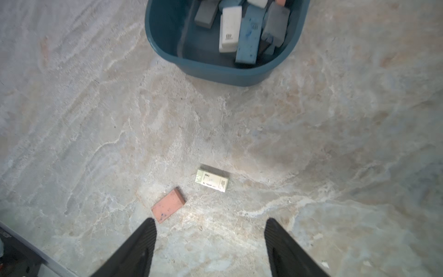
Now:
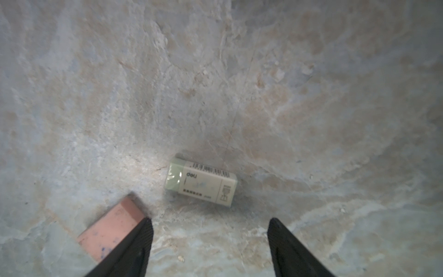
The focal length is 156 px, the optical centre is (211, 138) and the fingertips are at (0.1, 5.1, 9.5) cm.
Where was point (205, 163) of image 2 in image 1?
[214, 171]
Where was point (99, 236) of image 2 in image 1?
[161, 207]
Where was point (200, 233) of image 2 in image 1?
[211, 212]
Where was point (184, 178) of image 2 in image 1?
[203, 176]
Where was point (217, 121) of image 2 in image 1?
[220, 151]
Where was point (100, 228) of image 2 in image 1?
[162, 202]
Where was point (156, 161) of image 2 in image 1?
[191, 170]
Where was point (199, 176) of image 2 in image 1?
[210, 175]
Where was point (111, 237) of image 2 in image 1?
[166, 208]
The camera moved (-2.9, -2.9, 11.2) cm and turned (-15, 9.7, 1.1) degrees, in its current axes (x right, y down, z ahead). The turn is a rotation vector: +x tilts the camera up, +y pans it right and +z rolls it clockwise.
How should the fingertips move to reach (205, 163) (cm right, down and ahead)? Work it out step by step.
Match in image 1: (214, 171)
Lens distortion: small
Corrected for the turn = (214, 171) rotated by (15, -9.7, -1.1) degrees = (188, 130)
Disparity in y = 130 - 163 = -33 px
Pixels from centre = 130 - 138 = -8 px
Depth = (focal length * move down - pixels from centre * move ahead) / disparity = (156 * (-2.9) - (-8) * 11.2) / (-33) = (-452.4 - (-89.6)) / (-33) = -362.8 / (-33) = 11.0 cm
Right of the camera: about -0.4 cm
Down from the camera: about 1.6 cm
Offset = (right, down, depth) - fingertips = (-0.4, 1.6, 11.0) - (0.1, 5.1, 9.5) = (-0.5, -3.5, 1.5) cm
Between the fingers? no
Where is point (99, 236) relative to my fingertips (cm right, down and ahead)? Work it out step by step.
Match in image 1: (161, 207)
Lens distortion: small
Corrected for the turn = (161, 207) rotated by (15, -9.7, -1.1) degrees = (136, 166)
Disparity in y = 166 - 236 = -70 px
Pixels from centre = 166 - 138 = 28 px
Depth = (focal length * move down - pixels from centre * move ahead) / disparity = (156 * (-2.9) - 28 * 11.2) / (-70) = (-452.4 - 313.6) / (-70) = -766 / (-70) = 10.9 cm
Right of the camera: about -7.9 cm
Down from the camera: about 6.4 cm
Offset = (right, down, depth) - fingertips = (-7.9, 6.4, 10.9) - (0.1, 5.1, 9.5) = (-8.0, 1.3, 1.4) cm
Between the fingers? no
